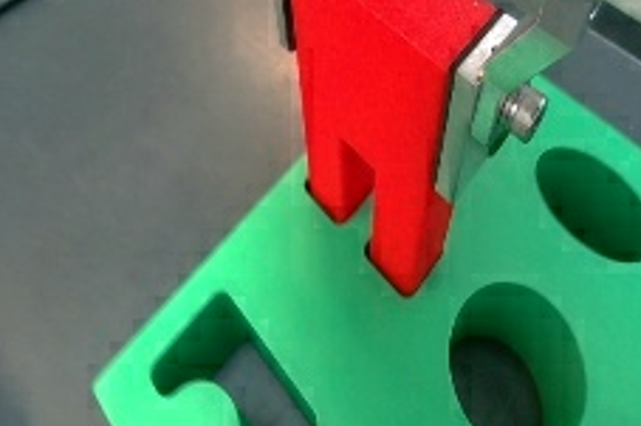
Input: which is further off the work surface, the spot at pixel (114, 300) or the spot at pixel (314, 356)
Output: spot at pixel (314, 356)
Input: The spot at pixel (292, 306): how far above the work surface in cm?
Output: 5
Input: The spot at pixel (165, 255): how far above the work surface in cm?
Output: 0
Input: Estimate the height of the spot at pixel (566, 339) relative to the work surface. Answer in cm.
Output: 4
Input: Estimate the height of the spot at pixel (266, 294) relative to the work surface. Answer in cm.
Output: 5
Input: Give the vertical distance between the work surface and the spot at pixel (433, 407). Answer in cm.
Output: 5
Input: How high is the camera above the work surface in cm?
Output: 22
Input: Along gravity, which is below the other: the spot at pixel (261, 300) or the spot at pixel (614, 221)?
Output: spot at pixel (614, 221)
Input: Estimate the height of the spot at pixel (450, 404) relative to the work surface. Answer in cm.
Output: 5
